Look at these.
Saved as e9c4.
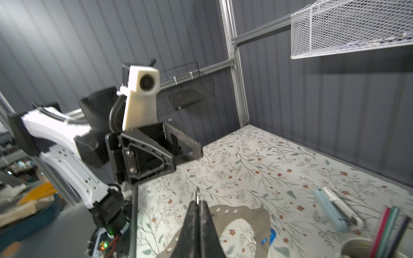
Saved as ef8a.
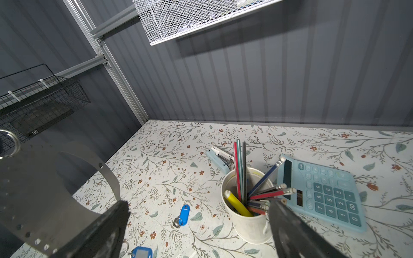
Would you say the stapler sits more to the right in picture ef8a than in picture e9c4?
No.
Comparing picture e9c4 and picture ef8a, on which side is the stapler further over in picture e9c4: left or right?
Right.
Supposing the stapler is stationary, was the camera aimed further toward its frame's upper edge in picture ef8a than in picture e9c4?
No.
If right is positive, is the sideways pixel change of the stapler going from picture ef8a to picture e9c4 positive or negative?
Positive.
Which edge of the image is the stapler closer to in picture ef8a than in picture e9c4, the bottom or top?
Top.
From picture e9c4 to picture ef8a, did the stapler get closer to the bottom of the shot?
No.
